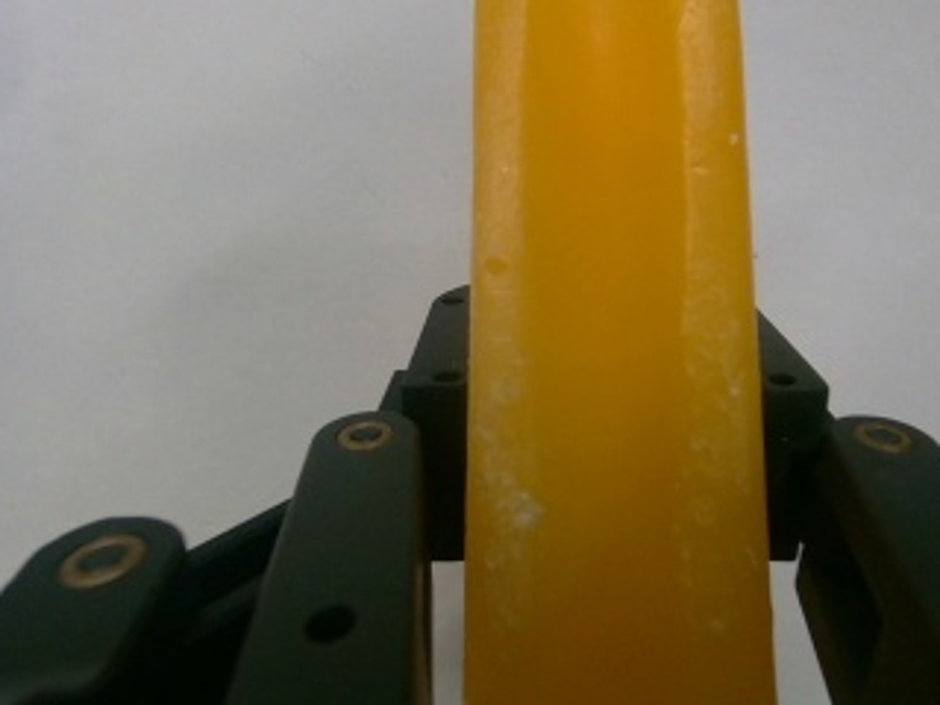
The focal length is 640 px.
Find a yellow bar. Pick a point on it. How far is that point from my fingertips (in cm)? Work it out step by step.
Where the fingertips would meet: pixel (574, 325), depth ≈ 10.8 cm
Yellow bar: pixel (618, 609), depth ≈ 6.9 cm
Forward = object depth - fingertip depth = 6.9 - 10.8 = -3.9 cm
Right of the fingertips ≈ 0.3 cm
Down from the fingertips ≈ 3.2 cm
Total distance = √(forward² + right² + down²) = √((-3.9)² + 0.3² + 3.2²) = 5.1 cm
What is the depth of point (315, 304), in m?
0.167
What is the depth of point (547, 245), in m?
0.076
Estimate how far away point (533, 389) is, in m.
0.074
